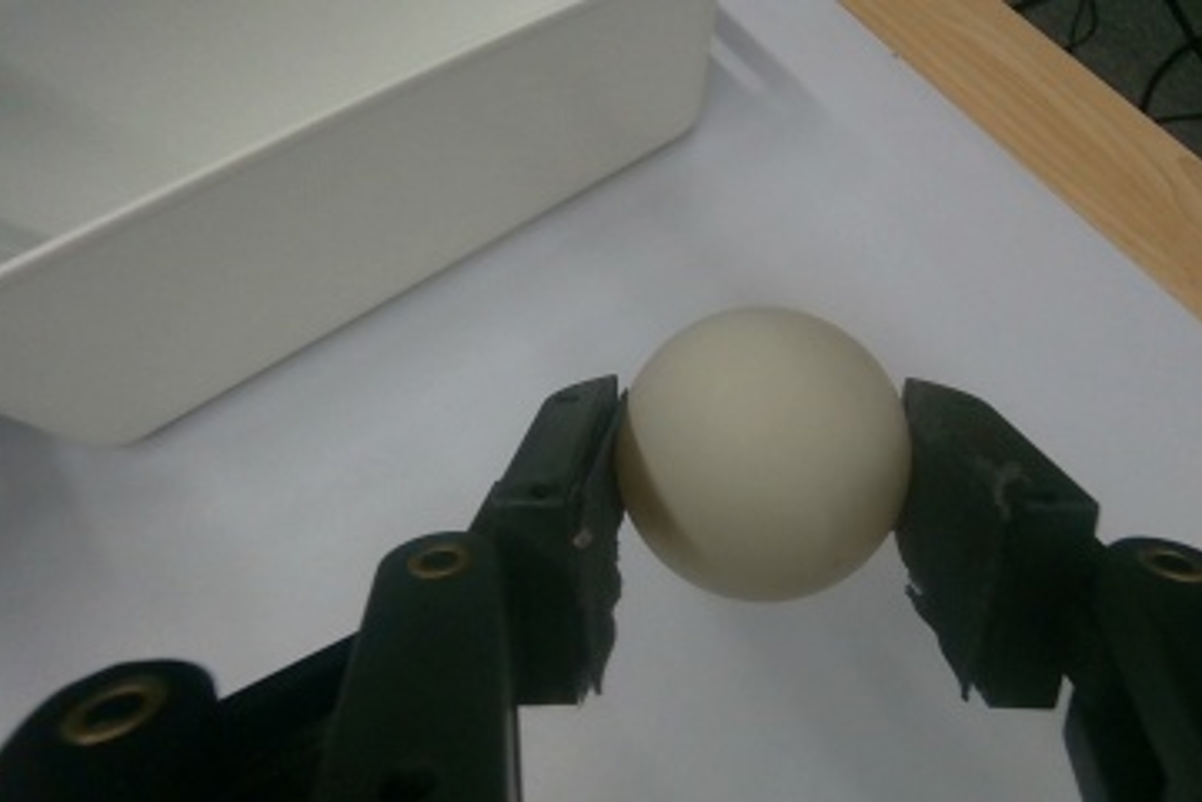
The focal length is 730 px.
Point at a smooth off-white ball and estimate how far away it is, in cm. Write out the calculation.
Location: (762, 432)
Edges: (619, 454), (909, 454)
Span in pixels = 909 - 619 = 290 px
Physical span ≈ 3.8 cm
Depth = focal length × physical span / span in pixels = 730 × 3.8 / 290 = 9.6 cm
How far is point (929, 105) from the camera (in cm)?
32.9
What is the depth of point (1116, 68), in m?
1.227
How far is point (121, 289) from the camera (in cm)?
19.3
